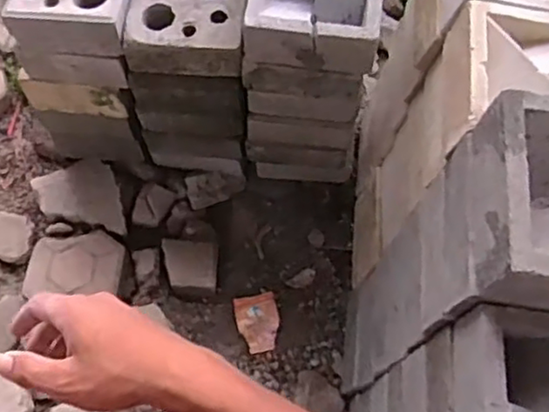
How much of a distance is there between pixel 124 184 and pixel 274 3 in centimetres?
61.8

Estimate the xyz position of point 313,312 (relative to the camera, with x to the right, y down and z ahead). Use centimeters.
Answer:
(7.6, 21.3, 142.3)

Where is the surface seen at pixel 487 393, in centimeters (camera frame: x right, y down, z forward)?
(21.2, 18.4, 72.1)

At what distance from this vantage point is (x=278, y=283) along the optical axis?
144.0 cm

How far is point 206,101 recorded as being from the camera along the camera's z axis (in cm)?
121.6

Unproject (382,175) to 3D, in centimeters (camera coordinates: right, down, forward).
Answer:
(20.5, -6.3, 130.2)

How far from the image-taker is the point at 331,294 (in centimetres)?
143.0

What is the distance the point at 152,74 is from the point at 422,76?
0.464 meters

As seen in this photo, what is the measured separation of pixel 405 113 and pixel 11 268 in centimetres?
87.9

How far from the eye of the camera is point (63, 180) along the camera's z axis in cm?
144.7

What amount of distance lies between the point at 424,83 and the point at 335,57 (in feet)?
0.489

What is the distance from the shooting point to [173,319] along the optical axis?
1390 mm

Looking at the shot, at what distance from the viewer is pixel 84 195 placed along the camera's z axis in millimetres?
1444

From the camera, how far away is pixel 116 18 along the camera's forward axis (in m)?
1.036

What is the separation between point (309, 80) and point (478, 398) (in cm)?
55.3

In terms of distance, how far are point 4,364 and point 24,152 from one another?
1.136 metres

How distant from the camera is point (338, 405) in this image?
1.369 m

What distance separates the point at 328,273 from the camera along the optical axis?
4.755ft
